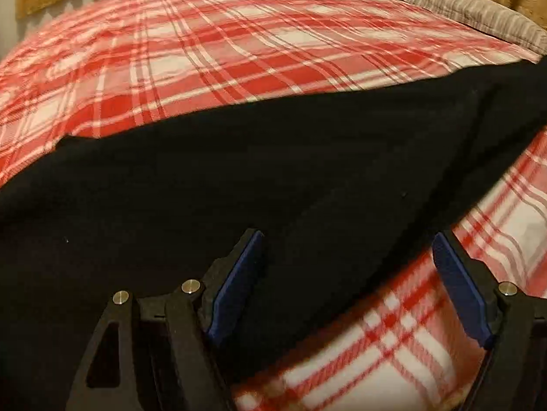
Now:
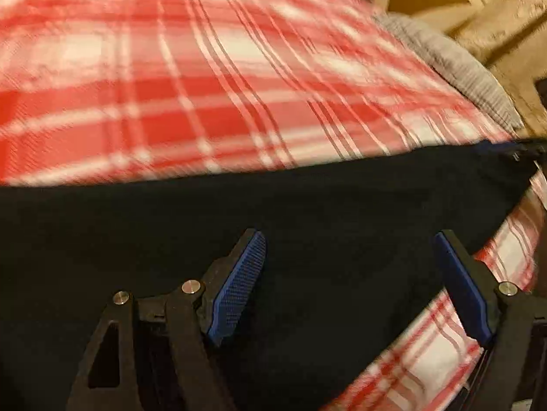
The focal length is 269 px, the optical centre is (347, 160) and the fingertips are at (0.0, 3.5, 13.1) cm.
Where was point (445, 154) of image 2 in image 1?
[485, 71]
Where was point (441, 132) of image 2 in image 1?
[479, 60]
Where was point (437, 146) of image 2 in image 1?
[475, 66]
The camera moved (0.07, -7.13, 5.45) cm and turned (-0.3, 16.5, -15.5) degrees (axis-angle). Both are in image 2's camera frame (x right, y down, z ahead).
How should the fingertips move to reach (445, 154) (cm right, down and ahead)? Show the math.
Match in image 1: (485, 71)
Lens distortion: too large to triangulate
Depth by eye ~ 29.4 cm
Right of the camera ~ 11.3 cm
Down from the camera ~ -0.6 cm
From the fingertips = (right, down, depth) - fingertips = (11.3, -0.6, 29.4) - (0.0, 3.5, 13.1) = (11.3, -4.1, 16.3) cm
If I closed now, would that point be between the fingertips? no
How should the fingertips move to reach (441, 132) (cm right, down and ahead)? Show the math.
Match in image 1: (479, 60)
Lens distortion: too large to triangulate
Depth by eye ~ 34.7 cm
Right of the camera ~ 12.8 cm
Down from the camera ~ -3.7 cm
From the fingertips = (right, down, depth) - fingertips = (12.8, -3.7, 34.7) - (0.0, 3.5, 13.1) = (12.8, -7.2, 21.6) cm
If I closed now, would that point be between the fingertips? no
